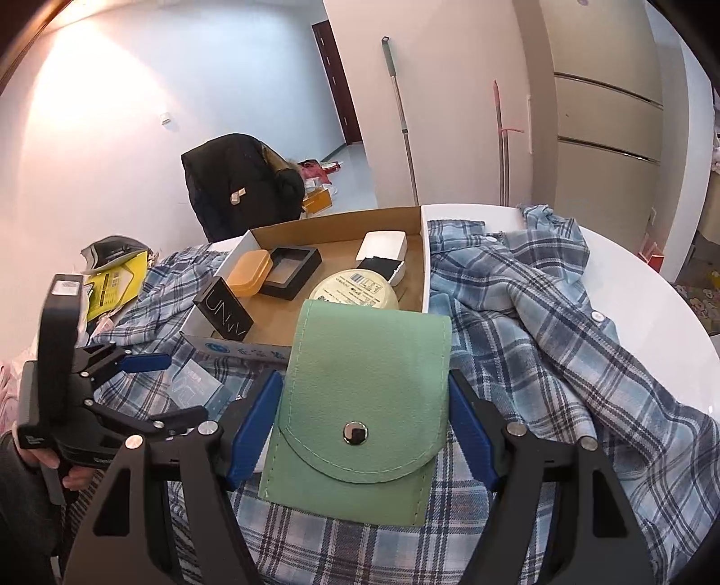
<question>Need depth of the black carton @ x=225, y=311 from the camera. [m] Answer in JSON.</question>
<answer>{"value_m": 0.248}</answer>
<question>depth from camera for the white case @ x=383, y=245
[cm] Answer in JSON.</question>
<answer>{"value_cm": 28.6}</answer>
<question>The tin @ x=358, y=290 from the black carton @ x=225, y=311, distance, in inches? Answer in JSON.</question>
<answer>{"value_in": 5.3}</answer>
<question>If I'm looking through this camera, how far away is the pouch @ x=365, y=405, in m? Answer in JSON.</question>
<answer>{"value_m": 0.101}</answer>
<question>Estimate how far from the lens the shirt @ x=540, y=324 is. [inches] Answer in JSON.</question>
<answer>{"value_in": 6.9}</answer>
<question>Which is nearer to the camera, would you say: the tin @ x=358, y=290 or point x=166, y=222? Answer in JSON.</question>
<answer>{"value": "tin @ x=358, y=290"}</answer>
